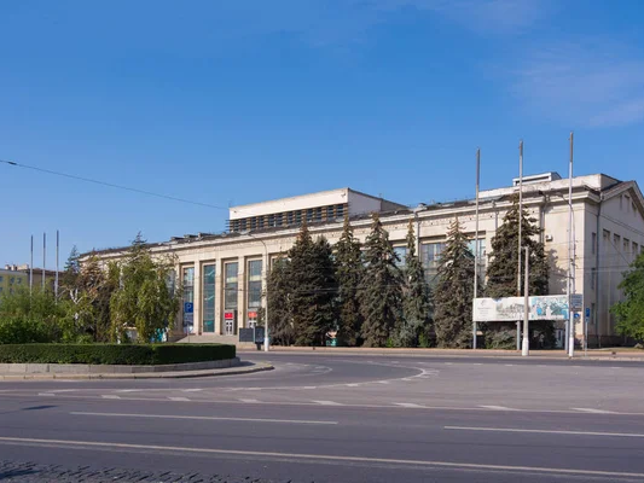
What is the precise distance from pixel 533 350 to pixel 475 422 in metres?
42.9

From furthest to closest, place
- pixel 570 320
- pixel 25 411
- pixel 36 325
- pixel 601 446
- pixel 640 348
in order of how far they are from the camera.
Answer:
pixel 640 348
pixel 570 320
pixel 36 325
pixel 25 411
pixel 601 446

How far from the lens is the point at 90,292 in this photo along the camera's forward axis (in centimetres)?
3652

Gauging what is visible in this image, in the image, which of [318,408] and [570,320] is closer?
[318,408]

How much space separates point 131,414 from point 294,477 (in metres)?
6.57

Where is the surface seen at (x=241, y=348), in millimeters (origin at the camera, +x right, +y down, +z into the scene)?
(-7323, 9676, 63108)

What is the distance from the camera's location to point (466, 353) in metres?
50.2

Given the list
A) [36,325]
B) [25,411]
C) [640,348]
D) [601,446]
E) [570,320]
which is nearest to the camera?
[601,446]

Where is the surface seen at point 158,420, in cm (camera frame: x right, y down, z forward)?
(-289, 318, 1235)

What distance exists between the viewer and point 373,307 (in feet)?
205

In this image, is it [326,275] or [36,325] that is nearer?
[36,325]

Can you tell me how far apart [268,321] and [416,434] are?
59.5 m

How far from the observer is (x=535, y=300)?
171 feet

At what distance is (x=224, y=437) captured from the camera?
10.3 meters

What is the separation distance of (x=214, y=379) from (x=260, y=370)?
17.3 ft

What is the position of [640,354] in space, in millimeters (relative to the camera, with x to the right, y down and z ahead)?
(21001, 7442, 46239)

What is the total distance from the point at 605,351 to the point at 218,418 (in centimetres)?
4508

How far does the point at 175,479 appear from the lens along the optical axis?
7.47 m

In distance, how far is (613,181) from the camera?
6694 centimetres

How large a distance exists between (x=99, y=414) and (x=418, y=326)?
49464mm

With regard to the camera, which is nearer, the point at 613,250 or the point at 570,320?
the point at 570,320

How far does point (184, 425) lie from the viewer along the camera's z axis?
38.3ft

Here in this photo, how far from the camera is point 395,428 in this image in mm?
11428
